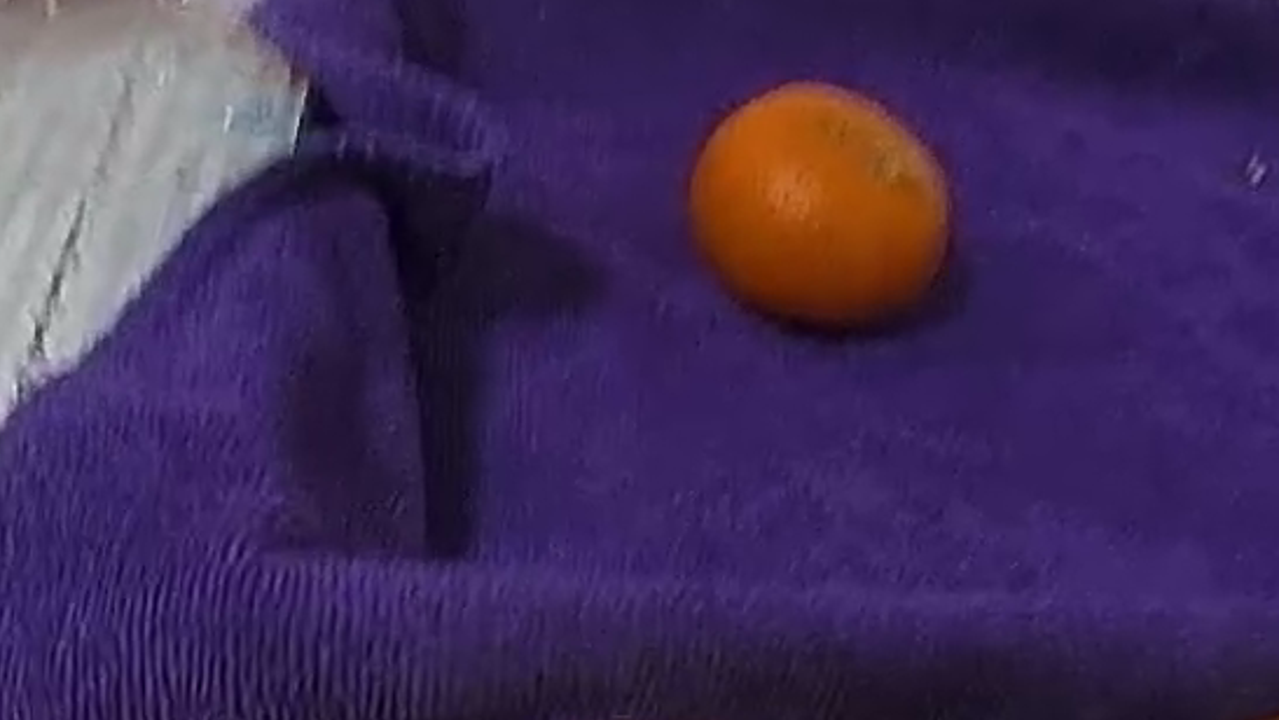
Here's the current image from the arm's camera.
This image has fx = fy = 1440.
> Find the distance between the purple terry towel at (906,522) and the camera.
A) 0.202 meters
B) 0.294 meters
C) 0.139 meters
A)
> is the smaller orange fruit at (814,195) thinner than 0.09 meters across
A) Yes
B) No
A)
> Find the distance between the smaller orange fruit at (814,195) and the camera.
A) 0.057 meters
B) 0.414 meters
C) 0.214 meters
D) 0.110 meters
C)
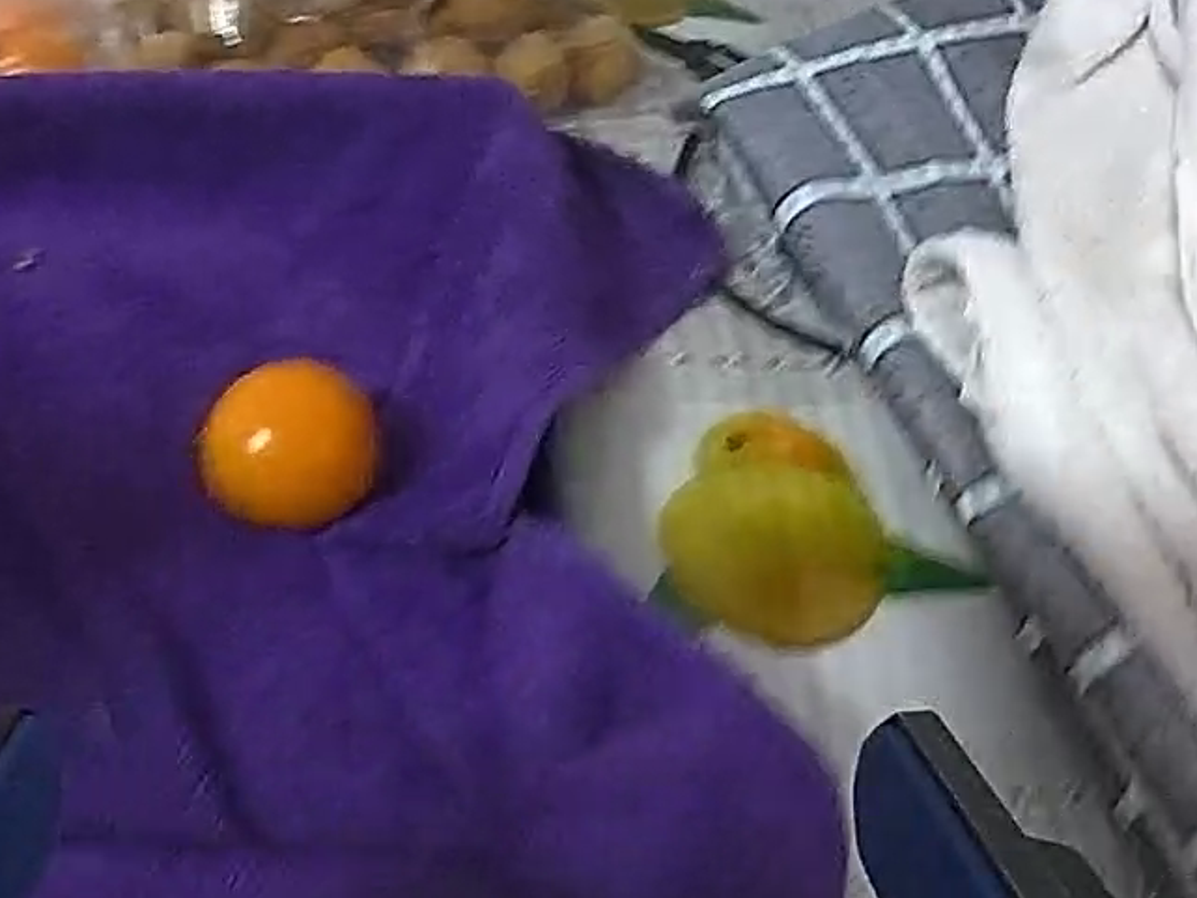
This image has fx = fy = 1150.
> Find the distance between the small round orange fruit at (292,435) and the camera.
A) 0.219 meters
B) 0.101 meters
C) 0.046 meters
A)
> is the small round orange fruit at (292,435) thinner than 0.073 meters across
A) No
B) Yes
B)
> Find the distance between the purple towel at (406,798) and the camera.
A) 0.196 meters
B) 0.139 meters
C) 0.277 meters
A)
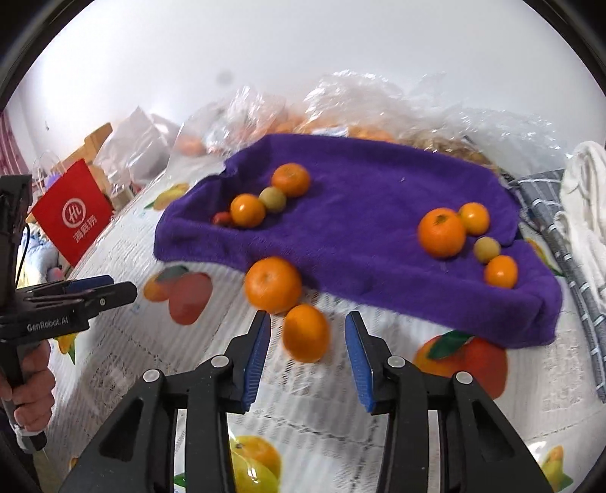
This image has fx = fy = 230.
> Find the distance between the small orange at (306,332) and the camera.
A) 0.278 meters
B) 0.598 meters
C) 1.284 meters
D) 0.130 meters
D)
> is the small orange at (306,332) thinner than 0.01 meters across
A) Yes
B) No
B)
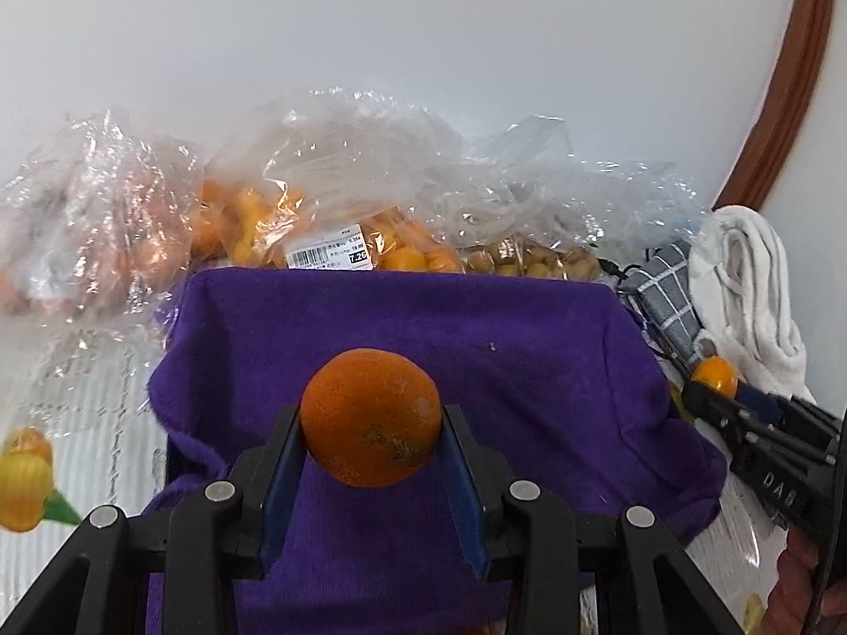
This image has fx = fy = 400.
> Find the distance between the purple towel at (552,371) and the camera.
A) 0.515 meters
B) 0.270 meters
B)
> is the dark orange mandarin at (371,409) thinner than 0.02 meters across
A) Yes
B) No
B)
